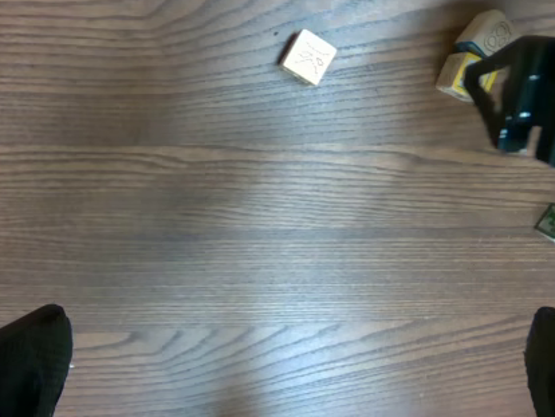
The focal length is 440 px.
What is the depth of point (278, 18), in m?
0.335
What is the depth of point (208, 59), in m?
0.335
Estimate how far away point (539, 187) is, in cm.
39.4
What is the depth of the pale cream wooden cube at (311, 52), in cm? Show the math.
Real size ≈ 3.1 cm
Edges: (298, 75), (320, 39)
Apparent size = √((320 − 298)² + (75 − 39)²) = 42 px
Distance = focal length × real size ÷ apparent size = 440 × 3.1 ÷ 42 = 32.5 cm
